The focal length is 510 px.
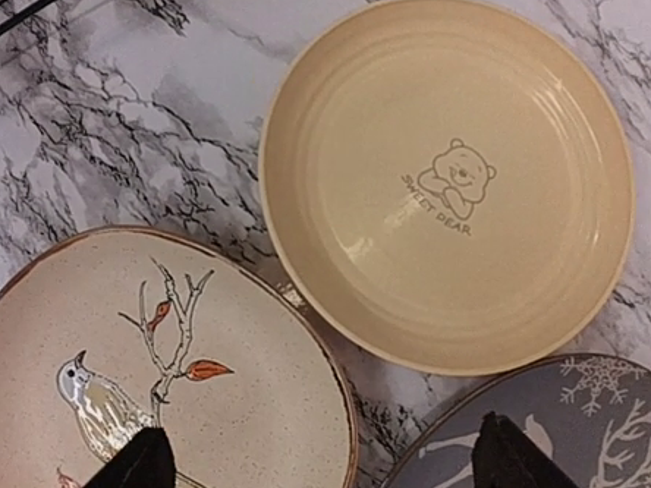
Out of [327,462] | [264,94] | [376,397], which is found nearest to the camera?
[327,462]

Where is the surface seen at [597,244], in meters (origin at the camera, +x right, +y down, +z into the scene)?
(0.146, 0.003, 0.245)

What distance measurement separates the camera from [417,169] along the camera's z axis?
0.843 ft

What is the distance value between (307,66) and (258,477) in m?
0.202

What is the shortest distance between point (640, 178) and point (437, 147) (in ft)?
0.446

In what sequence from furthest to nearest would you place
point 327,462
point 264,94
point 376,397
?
point 264,94 > point 376,397 > point 327,462

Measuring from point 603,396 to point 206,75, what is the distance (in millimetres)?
278

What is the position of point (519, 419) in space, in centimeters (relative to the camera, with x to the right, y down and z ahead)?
(9.6, 8.9, 23.1)

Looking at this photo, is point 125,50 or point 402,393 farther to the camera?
point 125,50

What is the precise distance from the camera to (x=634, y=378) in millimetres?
229

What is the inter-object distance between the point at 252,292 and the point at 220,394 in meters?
0.053

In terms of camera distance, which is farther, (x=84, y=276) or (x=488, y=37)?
(x=488, y=37)

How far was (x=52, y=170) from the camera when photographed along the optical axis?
25.2 centimetres

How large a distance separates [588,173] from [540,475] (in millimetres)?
226

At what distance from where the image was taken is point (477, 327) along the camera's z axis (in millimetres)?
242

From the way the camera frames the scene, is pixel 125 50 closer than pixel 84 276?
No

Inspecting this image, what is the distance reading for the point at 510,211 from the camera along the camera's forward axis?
0.255 meters

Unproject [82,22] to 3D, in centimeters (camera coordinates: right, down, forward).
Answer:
(-15.1, -13.5, 26.7)

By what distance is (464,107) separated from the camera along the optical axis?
0.263m

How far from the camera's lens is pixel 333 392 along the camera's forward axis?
218 mm

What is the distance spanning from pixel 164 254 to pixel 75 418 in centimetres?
9.8

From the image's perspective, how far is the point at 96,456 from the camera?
220mm

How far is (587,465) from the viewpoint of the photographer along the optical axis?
0.232 metres
